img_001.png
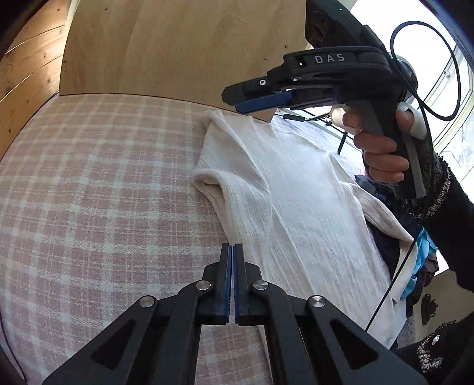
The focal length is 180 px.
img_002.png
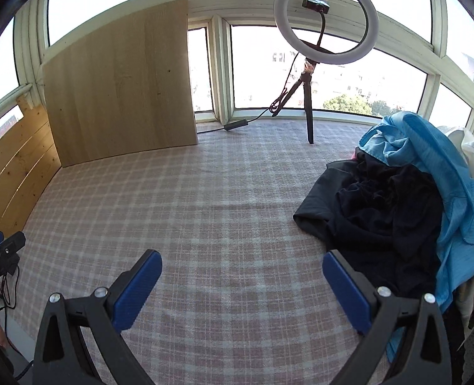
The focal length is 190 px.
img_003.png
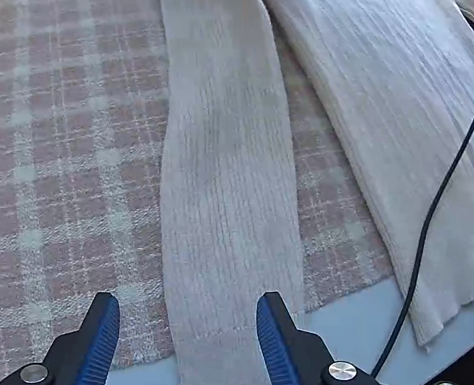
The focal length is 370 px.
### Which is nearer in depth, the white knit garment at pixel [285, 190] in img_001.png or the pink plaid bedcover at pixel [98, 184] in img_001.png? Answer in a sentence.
Of the white knit garment at pixel [285, 190] in img_001.png and the pink plaid bedcover at pixel [98, 184] in img_001.png, the shallower in depth is the pink plaid bedcover.

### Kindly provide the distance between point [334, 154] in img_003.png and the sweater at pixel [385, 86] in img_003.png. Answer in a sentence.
The Euclidean distance from point [334, 154] in img_003.png to the sweater at pixel [385, 86] in img_003.png measures 9.4 centimeters.

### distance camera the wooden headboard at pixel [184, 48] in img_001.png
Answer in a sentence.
The wooden headboard at pixel [184, 48] in img_001.png sits 25.6 centimeters from the camera.

